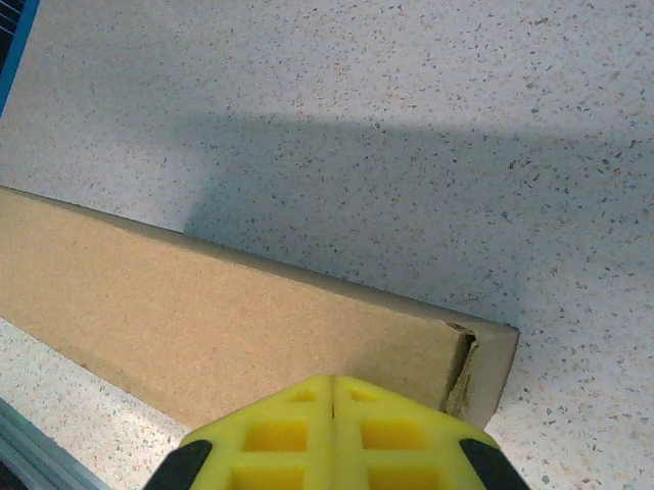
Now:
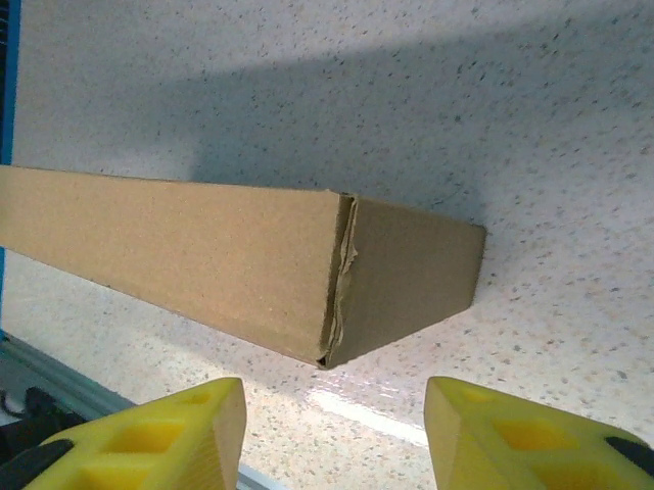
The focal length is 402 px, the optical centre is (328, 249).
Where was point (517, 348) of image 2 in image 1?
[546, 480]
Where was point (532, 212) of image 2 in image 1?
[577, 330]
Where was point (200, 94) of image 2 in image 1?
[221, 130]
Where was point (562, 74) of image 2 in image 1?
[622, 192]
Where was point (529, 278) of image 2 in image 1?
[567, 402]
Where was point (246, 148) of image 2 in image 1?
[262, 196]
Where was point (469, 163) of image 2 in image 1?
[512, 264]
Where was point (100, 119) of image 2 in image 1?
[101, 132]
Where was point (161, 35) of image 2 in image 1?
[189, 62]
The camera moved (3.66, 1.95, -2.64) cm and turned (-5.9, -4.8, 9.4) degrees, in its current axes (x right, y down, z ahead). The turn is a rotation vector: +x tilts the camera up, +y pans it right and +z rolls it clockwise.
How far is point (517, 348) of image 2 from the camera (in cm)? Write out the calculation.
Match in image 1: (546, 480)
Lens distortion: small
With the camera's turn undone = (546, 480) rotated by (5.9, 4.8, -9.4) degrees = (612, 398)
Disparity in x = 612 − 517 = 95 px
Pixels from centre = 612 − 328 = 284 px
Depth = (focal length × move right − pixels from centre × move ahead) ÷ disparity = (402 × 3.66 − 284 × (-2.64)) ÷ 95 = (1471.32 − (-749.76)) ÷ 95 = 2221.08 ÷ 95 = 23.4 cm
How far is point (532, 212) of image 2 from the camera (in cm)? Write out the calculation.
Match in image 1: (577, 330)
Lens distortion: small
With the camera's turn undone = (577, 330) rotated by (5.9, 4.8, -9.4) degrees = (630, 245)
Disparity in x = 630 − 532 = 98 px
Pixels from centre = 630 − 328 = 302 px
Depth = (focal length × move right − pixels from centre × move ahead) ÷ disparity = (402 × 3.66 − 302 × (-2.64)) ÷ 98 = (1471.32 − (-797.28)) ÷ 98 = 2268.6 ÷ 98 = 23.1 cm
